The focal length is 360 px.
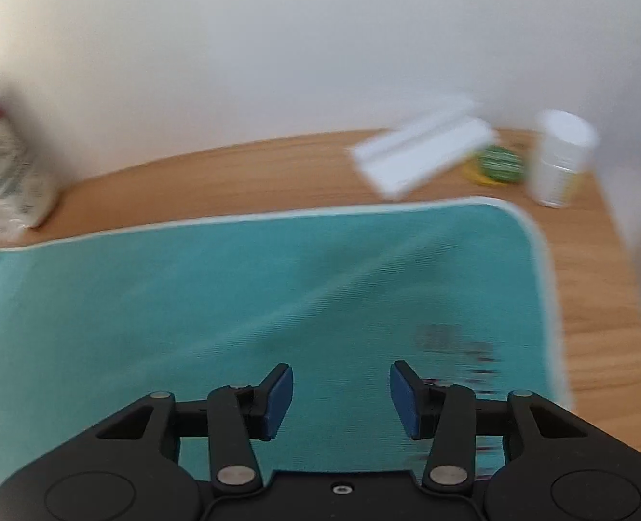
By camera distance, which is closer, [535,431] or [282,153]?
[535,431]

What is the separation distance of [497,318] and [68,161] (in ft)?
1.553

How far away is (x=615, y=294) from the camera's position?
185mm

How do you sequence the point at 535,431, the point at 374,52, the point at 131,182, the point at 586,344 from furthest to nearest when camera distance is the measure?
1. the point at 131,182
2. the point at 374,52
3. the point at 586,344
4. the point at 535,431

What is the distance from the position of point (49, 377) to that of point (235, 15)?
333 millimetres

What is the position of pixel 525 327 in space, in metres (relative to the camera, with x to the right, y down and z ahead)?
(0.118, 0.037, 0.179)

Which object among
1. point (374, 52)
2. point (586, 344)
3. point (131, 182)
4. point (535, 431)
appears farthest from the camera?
point (131, 182)

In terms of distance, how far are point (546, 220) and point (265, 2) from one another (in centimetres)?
27.1

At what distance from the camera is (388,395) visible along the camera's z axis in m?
0.180

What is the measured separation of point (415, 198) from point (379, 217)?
41mm

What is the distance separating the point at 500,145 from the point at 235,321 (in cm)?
25.2

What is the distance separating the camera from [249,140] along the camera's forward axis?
13.19 inches

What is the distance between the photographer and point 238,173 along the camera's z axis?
31.9cm

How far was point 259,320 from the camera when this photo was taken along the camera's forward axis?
0.222 meters

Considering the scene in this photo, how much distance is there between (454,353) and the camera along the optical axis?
182 mm

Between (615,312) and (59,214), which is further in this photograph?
(59,214)

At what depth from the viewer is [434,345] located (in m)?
0.188

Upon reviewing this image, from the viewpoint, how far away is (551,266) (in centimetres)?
20.9

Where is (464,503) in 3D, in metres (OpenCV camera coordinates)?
(0.023, 0.039, 0.044)

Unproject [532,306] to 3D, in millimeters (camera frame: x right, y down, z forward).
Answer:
(126, 26, 185)

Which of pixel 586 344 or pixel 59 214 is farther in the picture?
pixel 59 214

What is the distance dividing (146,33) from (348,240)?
24.7 cm

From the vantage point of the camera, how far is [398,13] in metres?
0.216
